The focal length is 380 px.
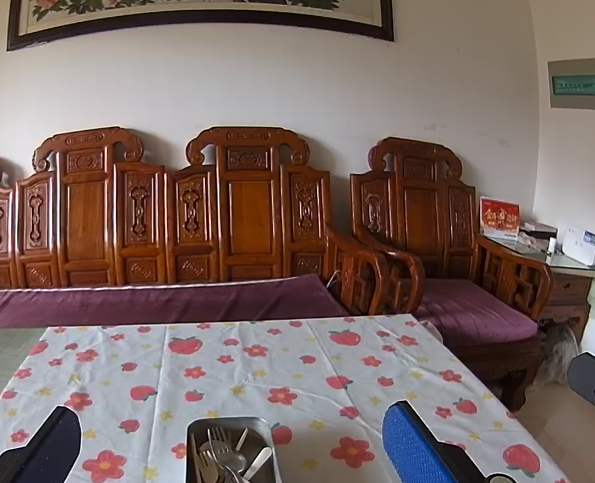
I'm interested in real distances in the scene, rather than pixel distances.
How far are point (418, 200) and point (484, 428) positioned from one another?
4.275ft

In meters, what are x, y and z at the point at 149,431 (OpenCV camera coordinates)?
(-0.235, 0.306, 0.520)

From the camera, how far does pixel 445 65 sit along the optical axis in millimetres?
1723

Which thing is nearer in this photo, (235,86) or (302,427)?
(302,427)

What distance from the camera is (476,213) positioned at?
181.9 centimetres

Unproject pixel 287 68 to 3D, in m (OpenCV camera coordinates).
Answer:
(-0.018, -0.777, 1.572)

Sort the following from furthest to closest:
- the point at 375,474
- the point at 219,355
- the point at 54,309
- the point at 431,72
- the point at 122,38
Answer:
the point at 431,72 → the point at 122,38 → the point at 54,309 → the point at 219,355 → the point at 375,474

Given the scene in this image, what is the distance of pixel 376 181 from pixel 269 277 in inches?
26.07

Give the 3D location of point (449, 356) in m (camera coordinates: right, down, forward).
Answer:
(0.380, 0.261, 0.837)

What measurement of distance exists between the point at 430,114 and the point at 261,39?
880 mm

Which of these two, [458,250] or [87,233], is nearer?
[87,233]

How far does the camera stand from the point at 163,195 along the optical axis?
1496mm

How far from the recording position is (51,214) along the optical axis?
1.385 metres

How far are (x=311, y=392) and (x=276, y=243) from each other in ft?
3.191

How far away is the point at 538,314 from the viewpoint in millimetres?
1331

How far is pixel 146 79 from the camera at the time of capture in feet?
4.744

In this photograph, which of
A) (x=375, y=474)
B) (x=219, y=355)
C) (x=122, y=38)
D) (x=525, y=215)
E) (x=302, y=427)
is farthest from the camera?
(x=525, y=215)

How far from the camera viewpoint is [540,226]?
1.845m

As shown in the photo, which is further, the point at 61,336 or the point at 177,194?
the point at 177,194

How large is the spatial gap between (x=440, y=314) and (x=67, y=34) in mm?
1928

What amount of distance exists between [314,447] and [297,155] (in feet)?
4.204

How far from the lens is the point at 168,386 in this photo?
64.6 cm

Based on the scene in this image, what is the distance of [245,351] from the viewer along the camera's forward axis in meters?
0.800
